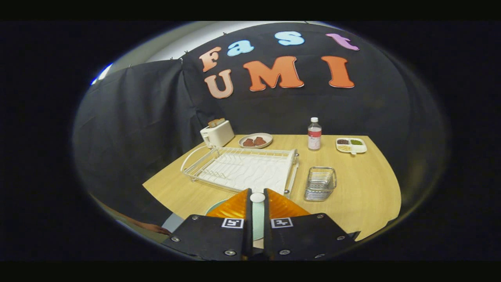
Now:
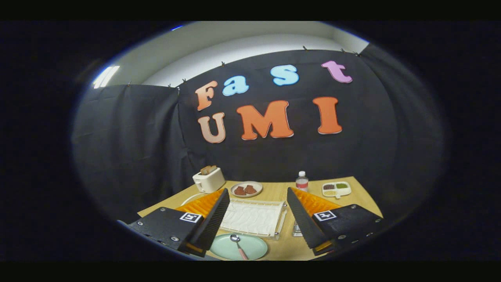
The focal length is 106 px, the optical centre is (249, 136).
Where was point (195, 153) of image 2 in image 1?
[204, 112]
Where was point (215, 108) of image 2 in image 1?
[221, 67]
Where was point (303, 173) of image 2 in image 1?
[315, 119]
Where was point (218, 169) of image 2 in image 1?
[227, 121]
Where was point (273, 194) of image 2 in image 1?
[283, 145]
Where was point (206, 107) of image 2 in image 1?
[211, 68]
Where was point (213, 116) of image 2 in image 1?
[220, 73]
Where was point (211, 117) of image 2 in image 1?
[218, 75]
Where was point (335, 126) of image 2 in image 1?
[347, 81]
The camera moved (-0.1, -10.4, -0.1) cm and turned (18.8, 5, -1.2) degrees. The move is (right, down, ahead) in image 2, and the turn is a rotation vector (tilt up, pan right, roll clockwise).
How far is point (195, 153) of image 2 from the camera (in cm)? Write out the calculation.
Same point in image 1: (204, 112)
Lens distortion: small
Corrected for the turn = (204, 112) rotated by (-18.8, -5, 1.2) degrees = (194, 146)
Parallax in y = 146 − 153 = -7 px, too small to triangulate
Depth by eye ≈ 108.9 cm
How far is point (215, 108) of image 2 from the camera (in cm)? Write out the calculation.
Same point in image 1: (221, 67)
Lens distortion: too large to triangulate
Depth by eye ≈ 94.5 cm
